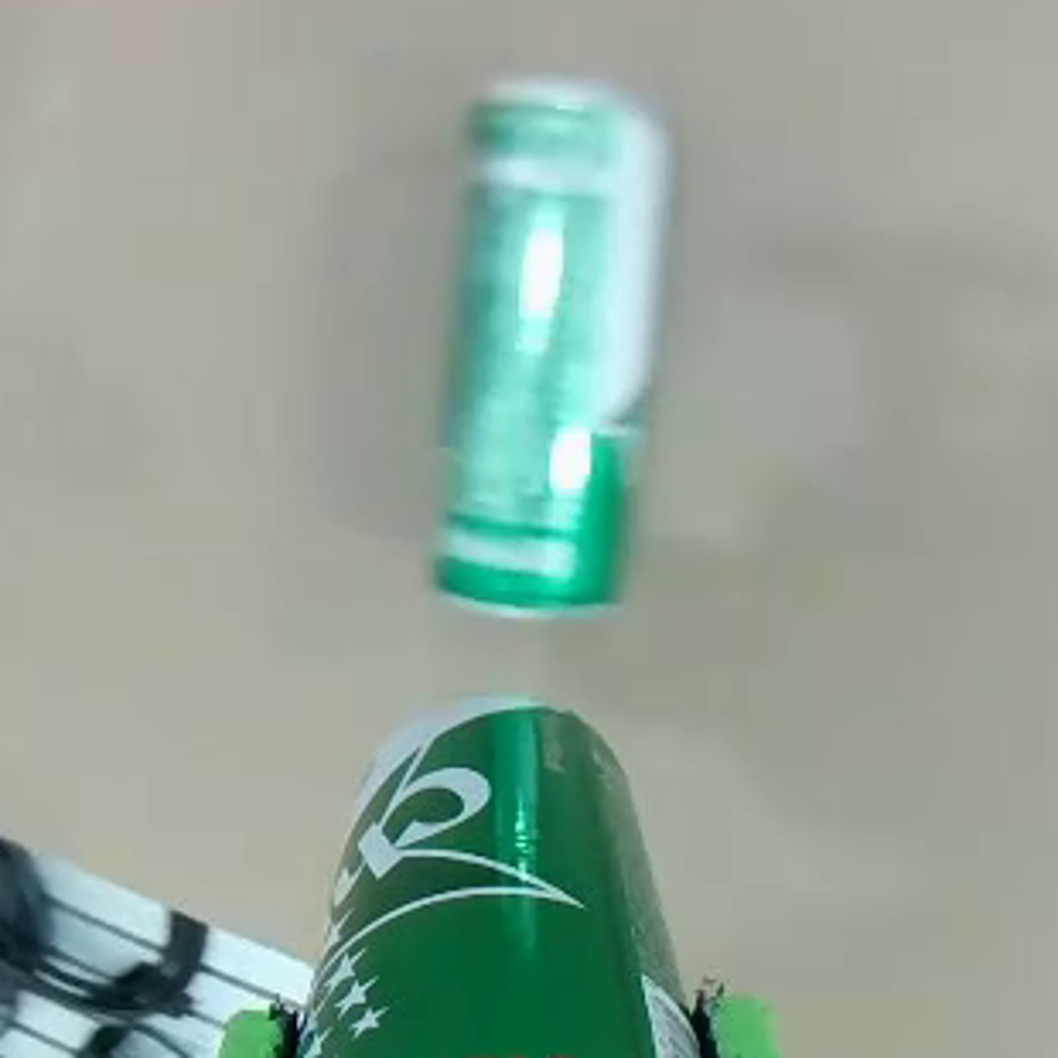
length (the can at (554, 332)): 13.8 cm
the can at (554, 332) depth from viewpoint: 29.7 cm
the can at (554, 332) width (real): 5.0 cm
